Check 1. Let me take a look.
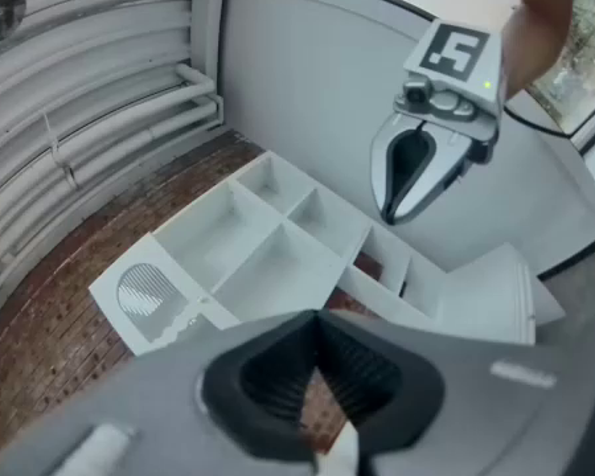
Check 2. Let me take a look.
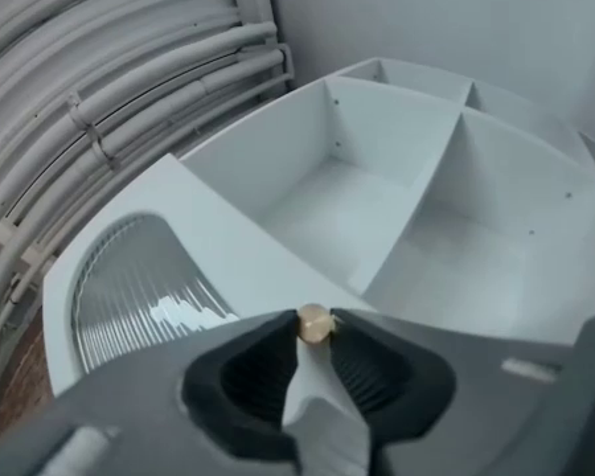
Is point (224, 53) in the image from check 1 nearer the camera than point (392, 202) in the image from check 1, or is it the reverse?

point (392, 202) in the image from check 1

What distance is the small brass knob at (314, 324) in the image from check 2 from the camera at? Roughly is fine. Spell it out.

one hundred six millimetres

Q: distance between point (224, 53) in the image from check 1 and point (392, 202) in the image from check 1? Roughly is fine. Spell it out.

one thousand six hundred ninety millimetres

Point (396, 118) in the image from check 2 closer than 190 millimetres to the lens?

no

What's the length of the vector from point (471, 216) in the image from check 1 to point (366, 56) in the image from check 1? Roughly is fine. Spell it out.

nine hundred eighty-three millimetres

